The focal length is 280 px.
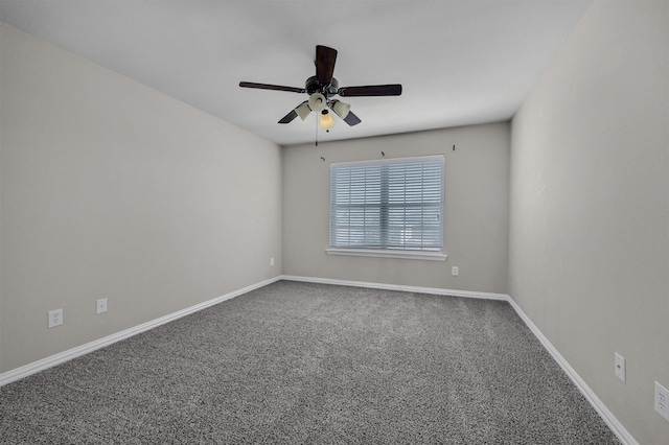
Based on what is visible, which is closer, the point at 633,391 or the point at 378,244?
the point at 633,391

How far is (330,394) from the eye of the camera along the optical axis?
5.68 ft

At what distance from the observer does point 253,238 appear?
13.9ft

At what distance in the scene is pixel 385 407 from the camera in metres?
1.60

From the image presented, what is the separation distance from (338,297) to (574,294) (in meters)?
2.57

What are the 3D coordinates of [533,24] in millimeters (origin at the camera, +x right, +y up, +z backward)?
(1273, 1267, -1821)

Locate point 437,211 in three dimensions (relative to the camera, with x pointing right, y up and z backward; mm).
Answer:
(1452, 155, -4016)

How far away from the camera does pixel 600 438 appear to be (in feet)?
4.55

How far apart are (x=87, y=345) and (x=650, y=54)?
3.89 m

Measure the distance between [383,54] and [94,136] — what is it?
241 centimetres

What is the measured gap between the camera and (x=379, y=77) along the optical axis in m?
2.50

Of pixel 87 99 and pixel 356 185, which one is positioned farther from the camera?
pixel 356 185

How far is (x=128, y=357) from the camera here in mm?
2189

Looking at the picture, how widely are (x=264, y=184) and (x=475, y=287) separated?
3.39m

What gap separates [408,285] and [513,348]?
1863mm

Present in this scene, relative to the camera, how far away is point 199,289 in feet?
11.0

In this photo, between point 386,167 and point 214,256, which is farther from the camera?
point 386,167

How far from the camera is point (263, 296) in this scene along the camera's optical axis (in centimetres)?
389

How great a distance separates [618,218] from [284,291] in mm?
3580

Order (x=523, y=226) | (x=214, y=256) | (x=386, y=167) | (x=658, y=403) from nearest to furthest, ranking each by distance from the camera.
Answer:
(x=658, y=403)
(x=523, y=226)
(x=214, y=256)
(x=386, y=167)

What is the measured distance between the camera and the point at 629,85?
4.43 ft

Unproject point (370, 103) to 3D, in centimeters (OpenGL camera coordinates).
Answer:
(39, 129, -310)

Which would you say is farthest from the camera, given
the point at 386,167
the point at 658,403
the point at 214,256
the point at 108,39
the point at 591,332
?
the point at 386,167
